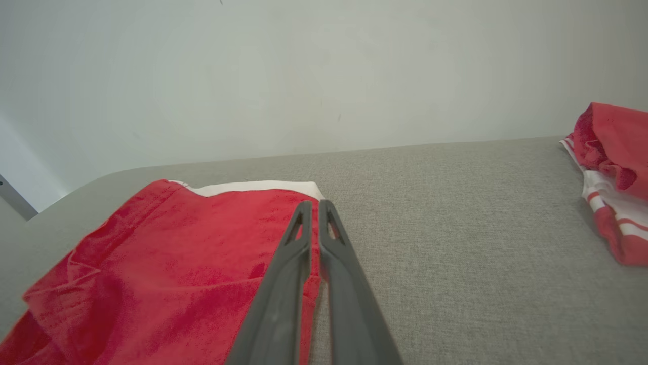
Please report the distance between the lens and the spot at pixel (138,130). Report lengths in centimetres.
around 67 cm
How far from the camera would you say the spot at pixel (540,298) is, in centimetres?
around 14 cm
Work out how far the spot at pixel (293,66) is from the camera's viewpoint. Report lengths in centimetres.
around 48 cm
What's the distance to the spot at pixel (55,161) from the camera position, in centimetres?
around 84 cm
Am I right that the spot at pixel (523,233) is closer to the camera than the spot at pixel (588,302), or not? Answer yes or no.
no
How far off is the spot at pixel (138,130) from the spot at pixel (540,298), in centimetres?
around 84 cm
